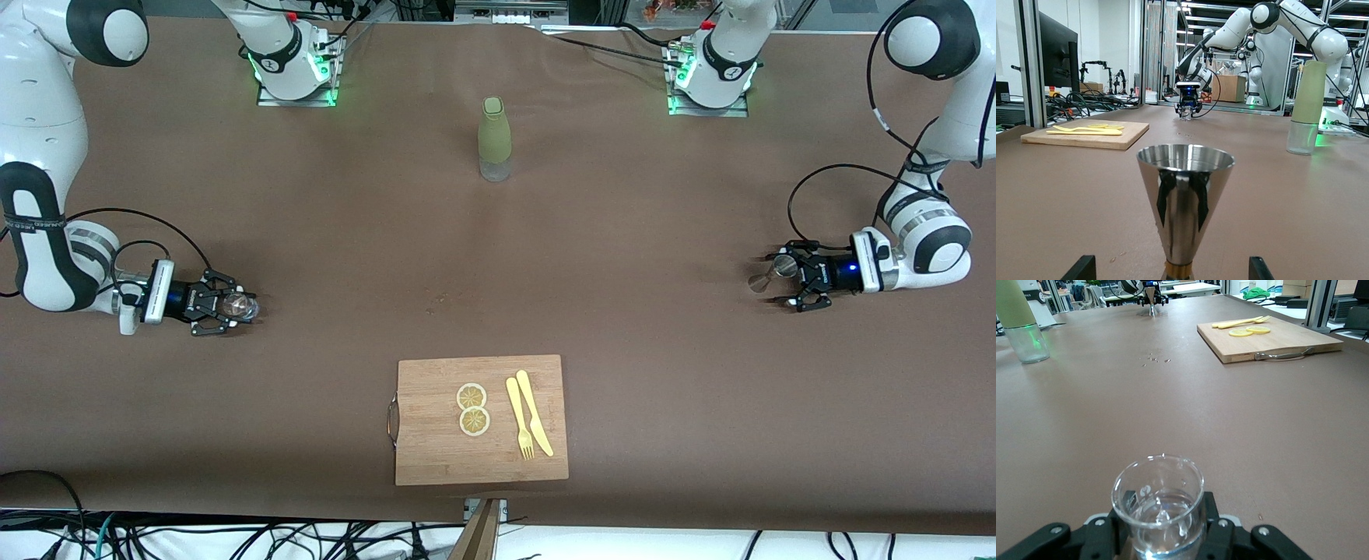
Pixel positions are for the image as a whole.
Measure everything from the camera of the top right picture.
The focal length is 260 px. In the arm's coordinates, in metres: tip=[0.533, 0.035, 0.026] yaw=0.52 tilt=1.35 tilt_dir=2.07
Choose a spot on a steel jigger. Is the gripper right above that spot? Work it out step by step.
Steel jigger: pixel (1184, 220)
Where the gripper would land: (1173, 261)
Error right in the picture ≈ 0.005 m
Error up in the picture ≈ -0.034 m (measured in the arm's xy plane; from this camera angle, the point appears above the landing spot)
Picture right, in the arm's axes = (cos(yaw), sin(yaw)) = (cos(0.52), sin(0.52)) = (0.868, 0.497)
Picture up, in the arm's axes = (-sin(yaw), cos(yaw)) = (-0.497, 0.868)
Move = error right × picture right + error up × picture up = 0.005 × (0.868, 0.497) + (-0.034) × (-0.497, 0.868) = (0.021, -0.027) m
Goal = tip + move = (0.533, 0.035) + (0.021, -0.027) = (0.554, 0.008) m
Distance to move = √(0.021² + (-0.027)²) = 0.034 m
Lined up (within 0.02 m)? 0.034 ≥ 0.02, so no
